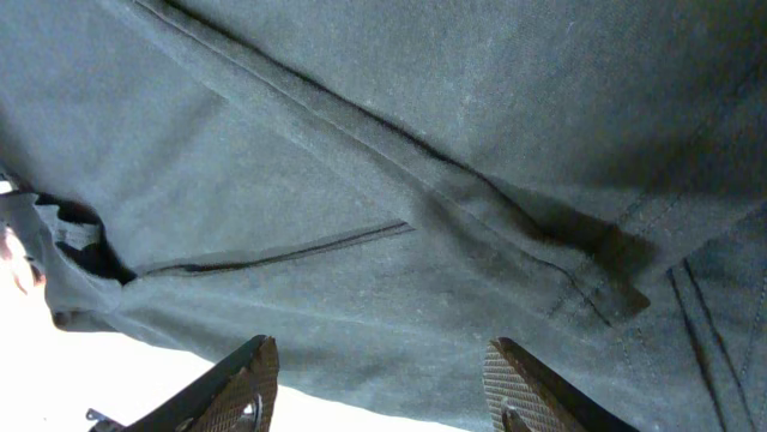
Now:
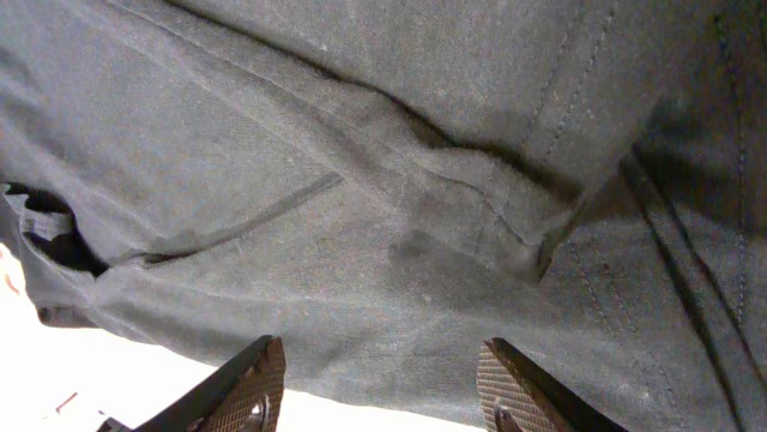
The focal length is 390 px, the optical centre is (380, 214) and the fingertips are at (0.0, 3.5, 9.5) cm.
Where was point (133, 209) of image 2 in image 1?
[174, 224]
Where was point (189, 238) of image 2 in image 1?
[235, 253]
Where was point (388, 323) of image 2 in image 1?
[430, 348]
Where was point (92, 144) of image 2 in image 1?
[139, 160]
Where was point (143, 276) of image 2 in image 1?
[175, 286]
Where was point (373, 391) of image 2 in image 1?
[408, 406]
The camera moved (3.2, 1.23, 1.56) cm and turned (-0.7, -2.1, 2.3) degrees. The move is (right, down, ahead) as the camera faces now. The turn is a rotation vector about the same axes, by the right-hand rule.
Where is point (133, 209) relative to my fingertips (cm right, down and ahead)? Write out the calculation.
Same point in image 1: (174, 224)
Lens distortion: small
Without the rotation = (174, 224) rotated by (0.7, 2.1, -2.3) degrees = (192, 227)
Parallax in x = 192 − 133 = 59 px
Pixels from centre = 192 − 380 = -188 px
Depth = (focal length × move right − pixels from centre × move ahead) / parallax = (390 × 3.2 − (-188) × 1.56) / 59 = (1248 − (-293.28)) / 59 = 1541.28 / 59 = 26.1 cm
Right of the camera ≈ -16.7 cm
Down from the camera ≈ -0.3 cm
From the fingertips = (right, down, depth) − fingertips = (-16.7, -0.3, 26.1) − (0.0, 3.5, 9.5) = (-16.7, -3.8, 16.6) cm
Between the fingers? no
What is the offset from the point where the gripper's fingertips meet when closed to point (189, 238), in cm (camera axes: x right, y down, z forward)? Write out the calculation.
Same point in image 1: (235, 253)
Lens distortion: small
Without the rotation = (235, 253) rotated by (0.7, 2.1, -2.3) degrees = (253, 253)
Parallax in x = 253 − 189 = 64 px
Pixels from centre = 253 − 380 = -127 px
Depth = (focal length × move right − pixels from centre × move ahead) / parallax = (390 × 3.2 − (-127) × 1.56) / 64 = (1248 − (-198.12)) / 64 = 1446.12 / 64 = 22.6 cm
Right of the camera = (x − centre x) × depth / focal length = (189 − 380) × 22.6 / 390 = -11.1 cm
Down from the camera = (y − centre y) × depth / focal length = (238 − 214) × 22.6 / 390 = 1.4 cm
From the fingertips = (right, down, depth) − fingertips = (-11.1, 1.4, 22.6) − (0.0, 3.5, 9.5) = (-11.1, -2.1, 13.1) cm
Between the fingers? no
